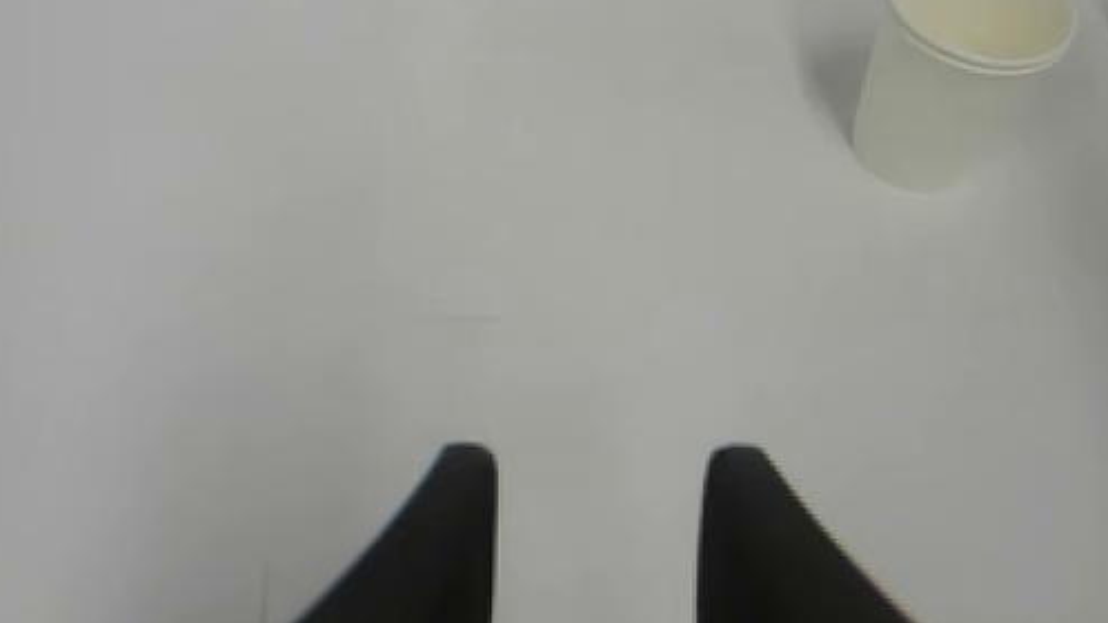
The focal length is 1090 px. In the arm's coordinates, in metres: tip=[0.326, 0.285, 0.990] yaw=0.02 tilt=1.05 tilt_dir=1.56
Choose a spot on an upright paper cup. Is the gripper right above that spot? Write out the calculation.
Upright paper cup: at (957, 61)
Where the gripper would land: below the image
Error right in the image ≈ 0.142 m
Error up in the image ≈ 0.252 m
Image right, in the arm's axes = (cos(yaw), sin(yaw)) = (cos(0.02), sin(0.02)) = (1.000, 0.020)
Image up, in the arm's axes = (-sin(yaw), cos(yaw)) = (-0.020, 1.000)
Move = error right × image right + error up × image up = 0.142 × (1.000, 0.020) + 0.252 × (-0.020, 1.000) = (0.137, 0.255) m
New position = tip + move = (0.326, 0.285) + (0.137, 0.255) = (0.463, 0.540) m
Length of the move = √(0.137² + 0.255²) = 0.289 m
Lined up (within 0.02 m)? 0.289 ≥ 0.02, so no
